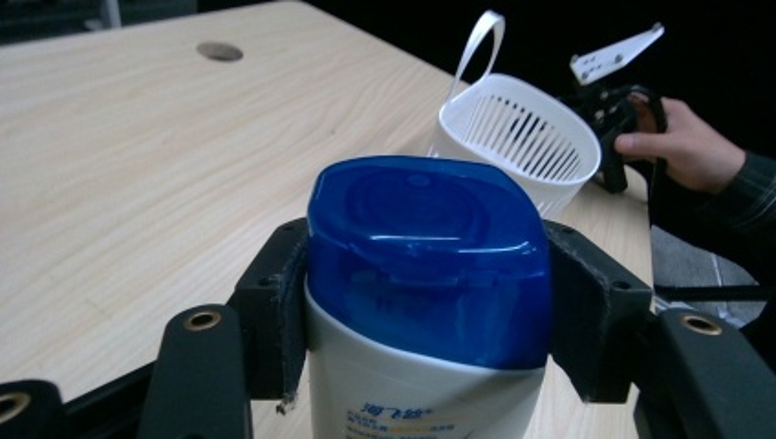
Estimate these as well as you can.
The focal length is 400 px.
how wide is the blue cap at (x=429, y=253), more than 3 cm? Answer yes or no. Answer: Yes
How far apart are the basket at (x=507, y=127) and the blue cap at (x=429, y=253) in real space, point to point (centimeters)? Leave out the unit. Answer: 33.5
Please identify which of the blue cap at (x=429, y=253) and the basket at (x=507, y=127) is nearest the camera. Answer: blue cap
